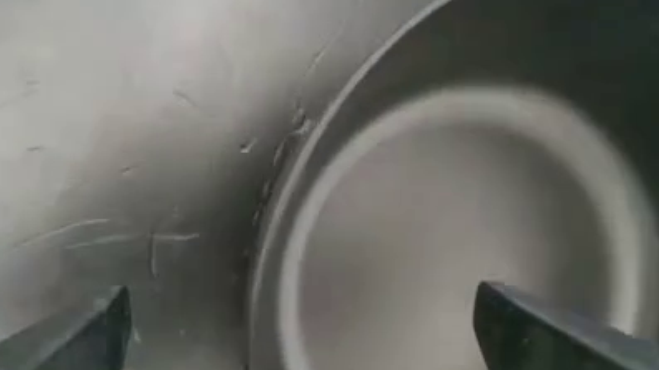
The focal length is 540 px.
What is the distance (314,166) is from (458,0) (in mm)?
57

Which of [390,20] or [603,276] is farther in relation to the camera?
[603,276]

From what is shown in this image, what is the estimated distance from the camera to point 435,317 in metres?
0.18

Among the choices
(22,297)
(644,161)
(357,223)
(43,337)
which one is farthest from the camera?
(644,161)

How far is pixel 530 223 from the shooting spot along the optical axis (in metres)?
0.19

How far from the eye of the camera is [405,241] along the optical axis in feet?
0.57

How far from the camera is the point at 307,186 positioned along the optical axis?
15.9 cm

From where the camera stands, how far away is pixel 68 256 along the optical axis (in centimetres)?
13.8

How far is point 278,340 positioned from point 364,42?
0.09m

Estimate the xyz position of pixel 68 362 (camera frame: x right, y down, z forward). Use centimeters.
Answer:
(-3.8, 2.6, 7.2)

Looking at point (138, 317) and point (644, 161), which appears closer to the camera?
point (138, 317)

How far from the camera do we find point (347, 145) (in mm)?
165

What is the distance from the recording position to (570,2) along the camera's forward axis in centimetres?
15.0

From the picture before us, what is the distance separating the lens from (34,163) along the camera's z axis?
136 mm

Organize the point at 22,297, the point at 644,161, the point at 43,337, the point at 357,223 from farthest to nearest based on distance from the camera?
the point at 644,161
the point at 357,223
the point at 22,297
the point at 43,337

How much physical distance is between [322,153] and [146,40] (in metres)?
0.06

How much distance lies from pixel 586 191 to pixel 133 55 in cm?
15.4

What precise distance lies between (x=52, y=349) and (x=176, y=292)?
8.0cm

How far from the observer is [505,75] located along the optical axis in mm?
174

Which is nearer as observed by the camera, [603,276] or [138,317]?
[138,317]

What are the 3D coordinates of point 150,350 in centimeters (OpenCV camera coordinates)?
(-5.1, 4.7, 14.5)

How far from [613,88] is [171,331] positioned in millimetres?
150

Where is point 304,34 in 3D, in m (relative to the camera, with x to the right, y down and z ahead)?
(-0.008, -0.044, 0.162)
